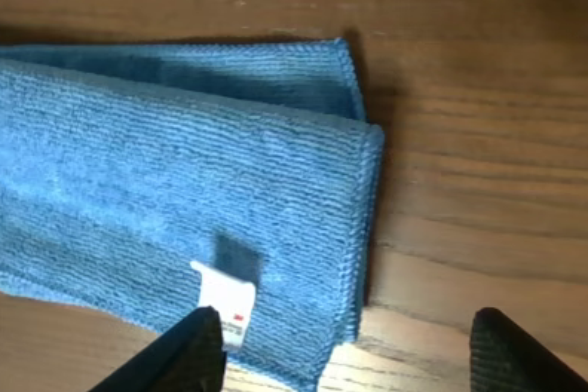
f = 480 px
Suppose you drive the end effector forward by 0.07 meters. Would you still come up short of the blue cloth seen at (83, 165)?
Yes.
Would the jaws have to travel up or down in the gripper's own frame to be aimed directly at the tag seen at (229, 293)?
down
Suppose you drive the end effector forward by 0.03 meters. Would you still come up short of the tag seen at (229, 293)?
Yes.
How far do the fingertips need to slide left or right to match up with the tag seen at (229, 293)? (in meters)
left by 0.041
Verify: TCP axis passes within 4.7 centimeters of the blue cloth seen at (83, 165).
No.
